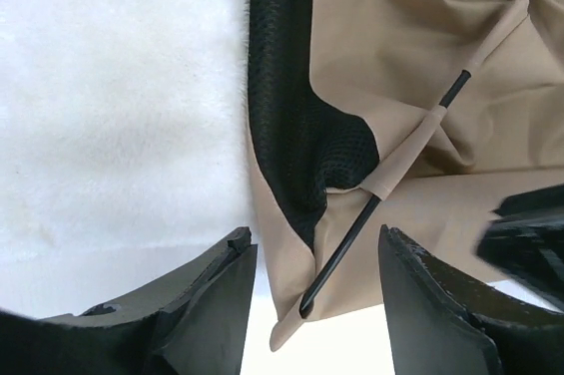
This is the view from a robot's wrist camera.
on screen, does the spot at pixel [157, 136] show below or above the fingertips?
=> above
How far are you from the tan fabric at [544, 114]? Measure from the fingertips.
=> ~237 millimetres
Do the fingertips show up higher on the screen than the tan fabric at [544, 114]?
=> no
